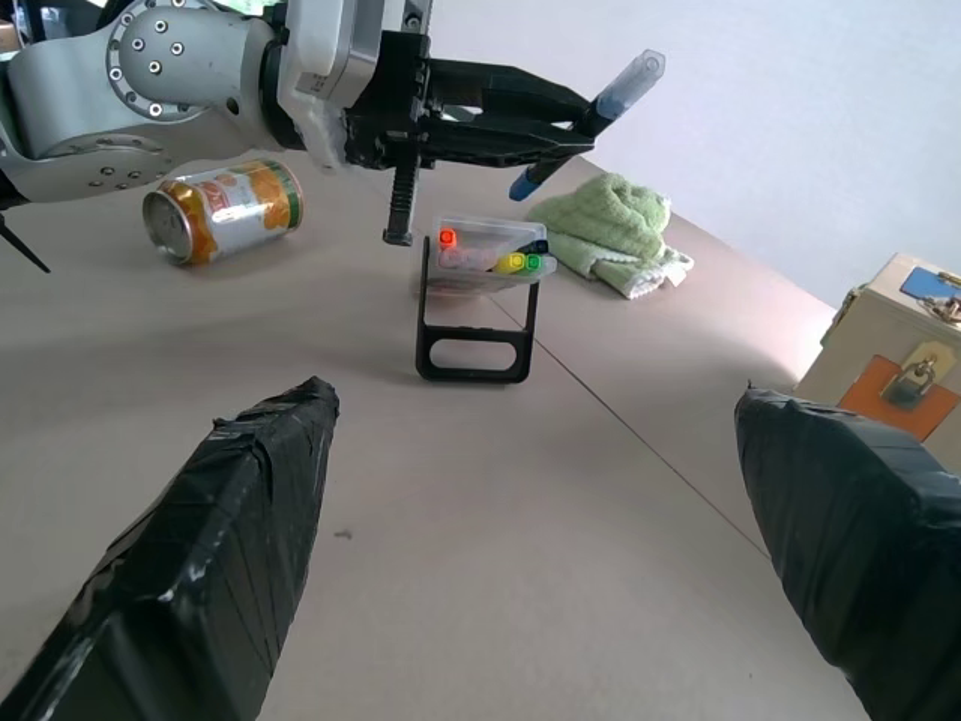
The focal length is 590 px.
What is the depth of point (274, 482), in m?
0.073
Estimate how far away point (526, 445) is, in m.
0.347
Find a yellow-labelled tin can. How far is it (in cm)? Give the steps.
Position in the image: (224, 212)
Edge pixels: (148, 233), (299, 188)
Size in the image = √((299 - 148)² + (233 - 188)²) = 158 px
Real size ≈ 11.4 cm
Depth = focal length × real size / size in the image = 590 × 11.4 / 158 = 42.6 cm
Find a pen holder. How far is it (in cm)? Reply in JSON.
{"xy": [490, 253], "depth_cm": 34.9}
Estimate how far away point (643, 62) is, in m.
0.246
